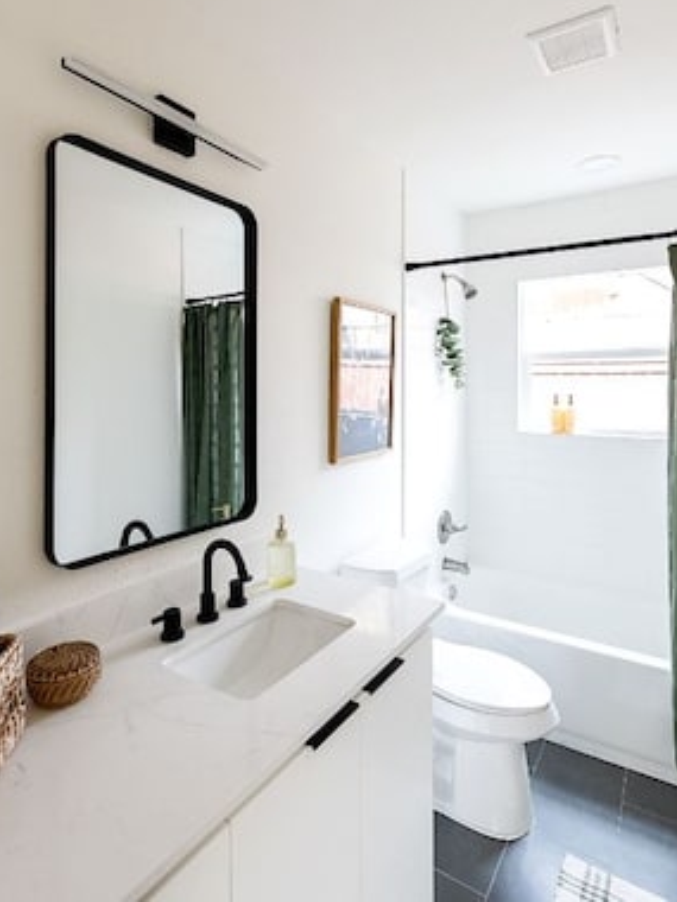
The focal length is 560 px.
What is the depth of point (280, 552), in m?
1.484
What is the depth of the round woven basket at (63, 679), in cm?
96.5
